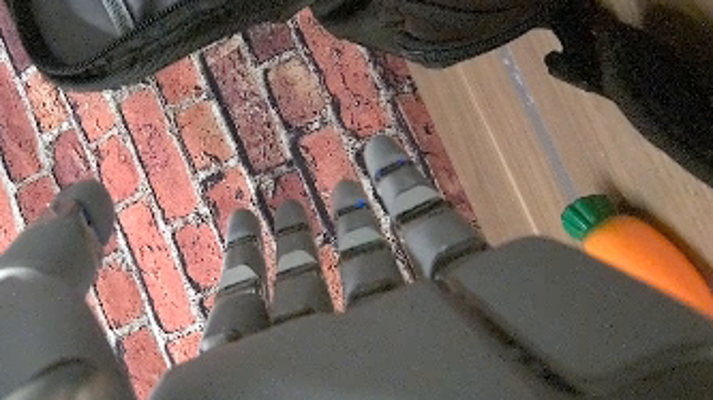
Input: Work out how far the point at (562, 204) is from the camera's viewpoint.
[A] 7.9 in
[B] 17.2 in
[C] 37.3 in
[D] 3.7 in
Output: [B] 17.2 in
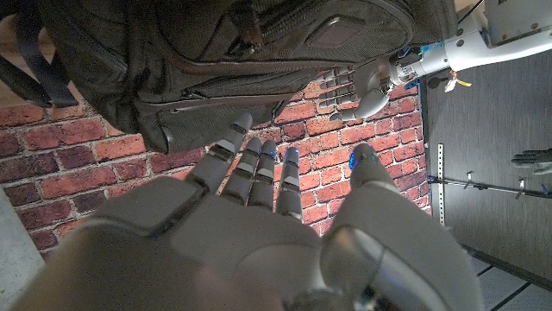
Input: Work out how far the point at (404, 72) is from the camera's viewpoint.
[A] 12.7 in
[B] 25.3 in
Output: [A] 12.7 in
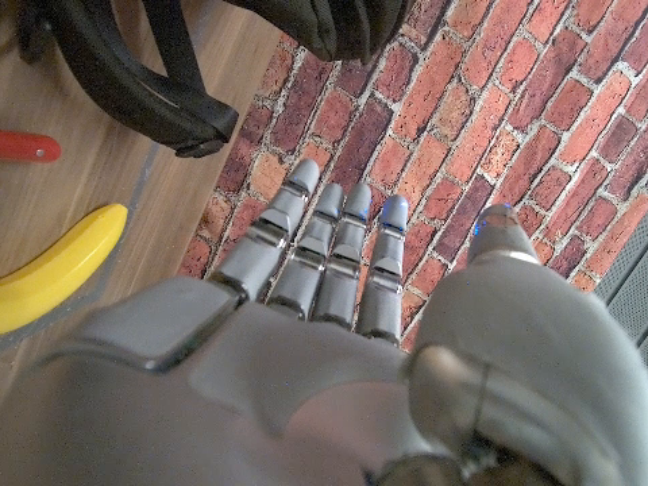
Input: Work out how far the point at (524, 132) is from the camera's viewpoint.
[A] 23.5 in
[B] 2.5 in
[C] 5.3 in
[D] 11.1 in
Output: [A] 23.5 in
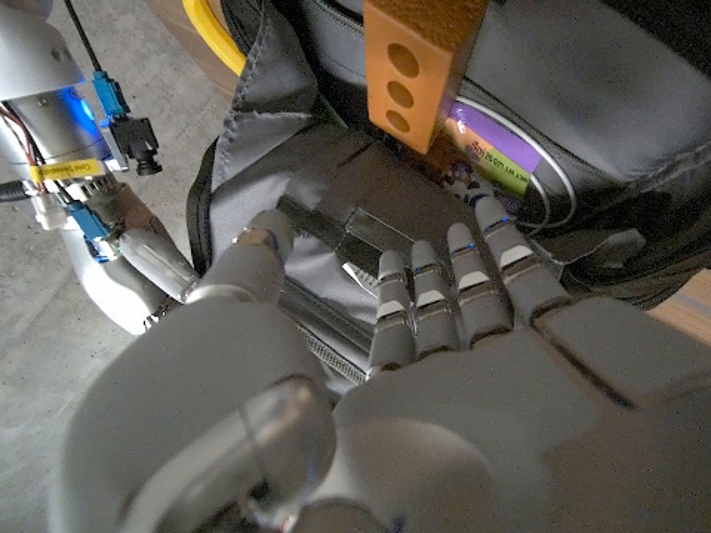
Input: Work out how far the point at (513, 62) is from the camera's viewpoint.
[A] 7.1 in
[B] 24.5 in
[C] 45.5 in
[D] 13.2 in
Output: [A] 7.1 in
